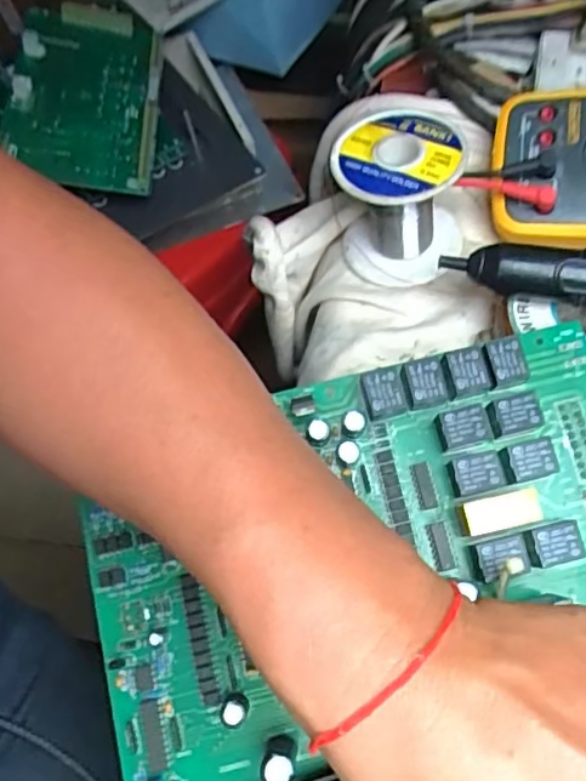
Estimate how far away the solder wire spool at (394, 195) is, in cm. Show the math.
Edge pixels: (397, 109), (397, 287)
Actual size ≈ 9.3 cm
Apparent size = 287 − 109 = 178 px
Focal length ≈ 680 px
Depth = focal length × actual size ÷ apparent size = 680 × 9.3 ÷ 178 = 35.5 cm
